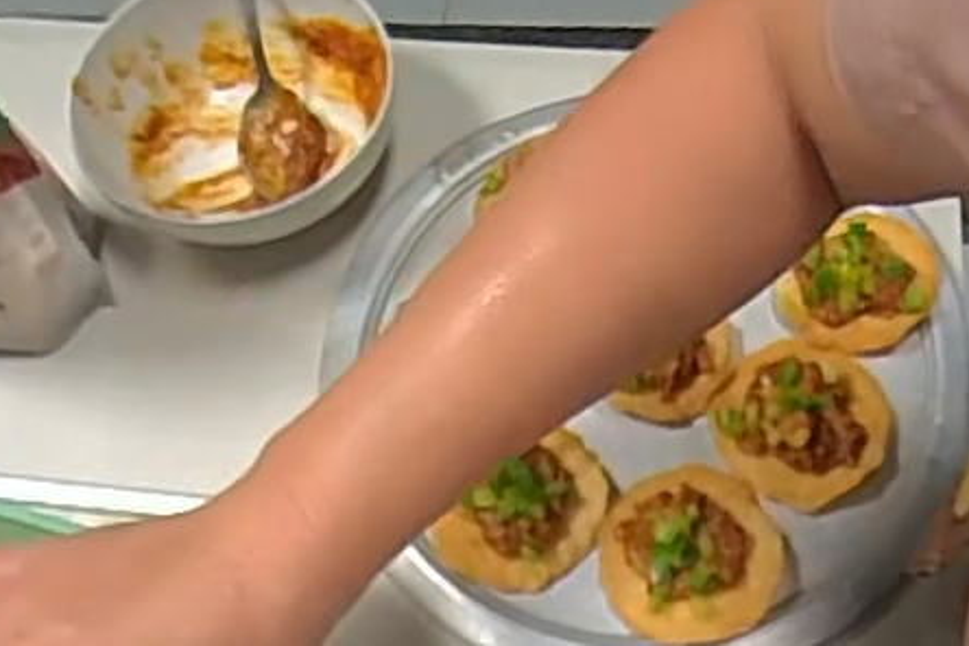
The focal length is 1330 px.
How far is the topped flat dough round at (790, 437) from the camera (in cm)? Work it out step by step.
Opposite edges: (735, 369), (873, 476)
Real size ~ 8.2 cm
Size in pixels = sqrt((873 - 735)**2 + (476 - 369)**2) = 175 px
Distance = focal length * real size / size in pixels = 1330 * 8.2 / 175 = 62.3 cm
